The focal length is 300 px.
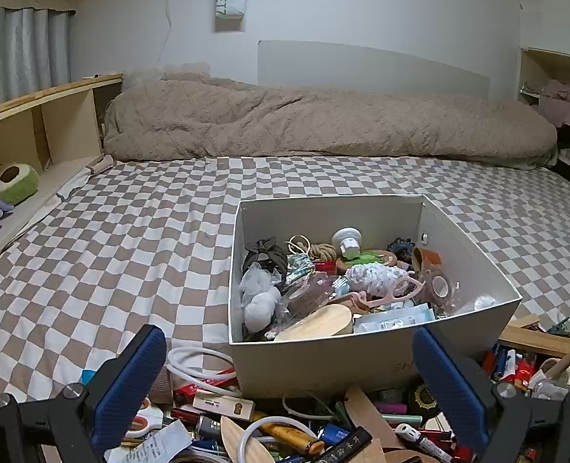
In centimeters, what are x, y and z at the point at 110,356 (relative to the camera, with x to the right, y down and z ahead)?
(-21.7, 15.3, 29.8)

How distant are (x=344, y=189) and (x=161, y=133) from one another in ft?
1.983

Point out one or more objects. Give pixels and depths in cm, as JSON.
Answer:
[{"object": "white cardboard box", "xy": [473, 249], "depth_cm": 33.0}, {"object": "beige duvet", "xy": [318, 123], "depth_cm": 95.2}]

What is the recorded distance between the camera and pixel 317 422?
240 mm

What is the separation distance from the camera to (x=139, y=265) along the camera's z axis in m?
0.461

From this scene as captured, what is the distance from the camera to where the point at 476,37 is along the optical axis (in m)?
1.005

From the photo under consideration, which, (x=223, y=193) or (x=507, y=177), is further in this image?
(x=507, y=177)

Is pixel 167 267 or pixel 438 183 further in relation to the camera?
pixel 438 183

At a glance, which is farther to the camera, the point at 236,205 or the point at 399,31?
the point at 399,31

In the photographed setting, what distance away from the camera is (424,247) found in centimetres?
46.3

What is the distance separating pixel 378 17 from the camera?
981 mm

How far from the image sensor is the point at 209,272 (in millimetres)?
465

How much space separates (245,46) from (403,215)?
98.8 cm

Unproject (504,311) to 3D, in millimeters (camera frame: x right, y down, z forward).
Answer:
(231, 82, 241)

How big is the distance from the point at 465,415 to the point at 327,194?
2.155ft

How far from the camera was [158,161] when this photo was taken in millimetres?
886

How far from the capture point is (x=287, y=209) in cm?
44.5

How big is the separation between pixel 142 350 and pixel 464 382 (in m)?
0.105
